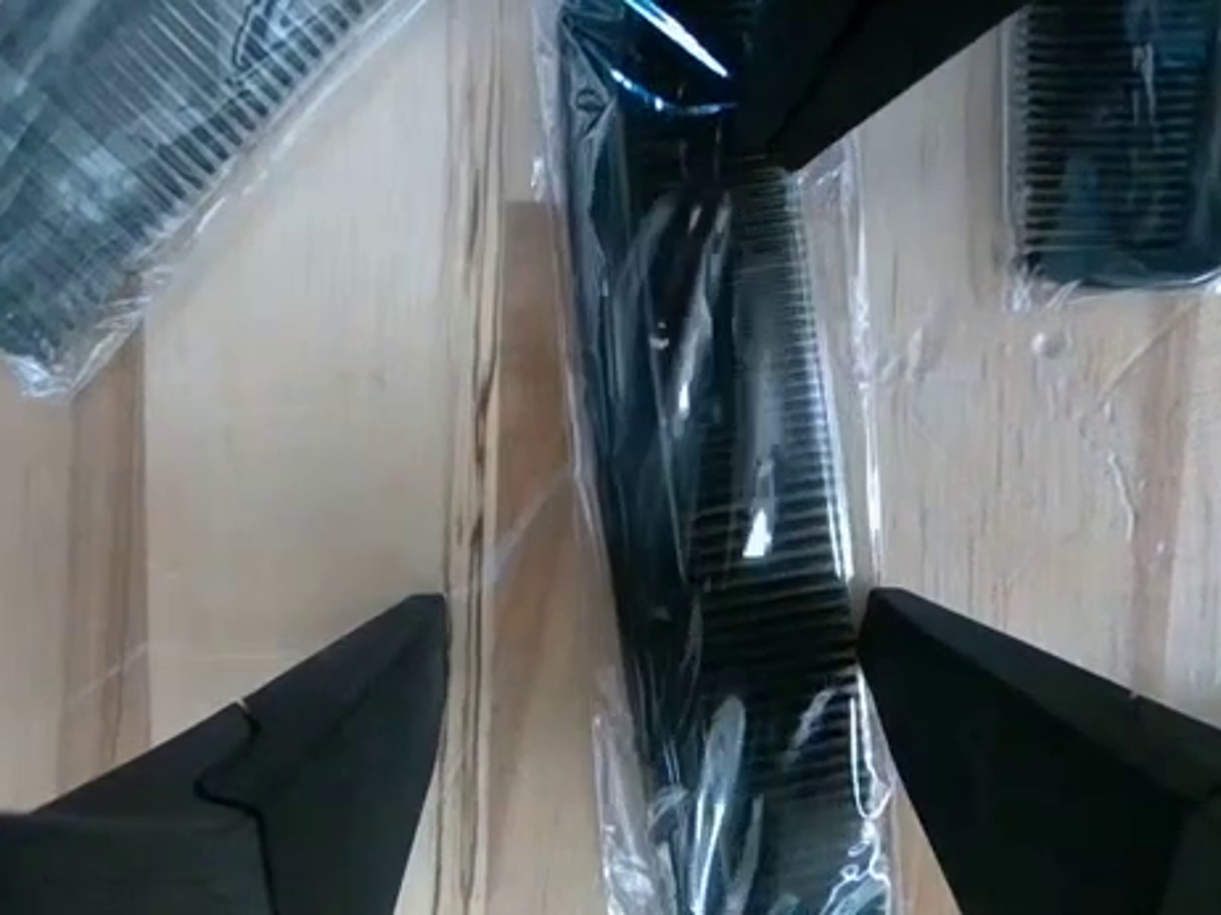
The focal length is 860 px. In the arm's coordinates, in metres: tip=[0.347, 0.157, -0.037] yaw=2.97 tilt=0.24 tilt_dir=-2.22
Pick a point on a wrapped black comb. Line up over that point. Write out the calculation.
Wrapped black comb: at (712, 453)
Where the gripper would land: (671, 622)
Error right in the picture ~ 0.004 m
Error up in the picture ~ 0.021 m
Picture right, in the arm's axes = (cos(yaw), sin(yaw)) = (cos(2.97), sin(2.97)) = (-0.985, 0.171)
Picture up, in the arm's axes = (-sin(yaw), cos(yaw)) = (-0.171, -0.985)
Move = error right * picture right + error up * picture up = 0.004 * (-0.985, 0.171) + 0.021 * (-0.171, -0.985) = (-0.008, -0.020) m
Target = tip + move = (0.347, 0.157) + (-0.008, -0.020) = (0.339, 0.137) m
Length of the move = sqrt((-0.008)**2 + (-0.020)**2) = 0.022 m
Lined up before the move (within 0.02 m)? 0.022 >= 0.02, so no
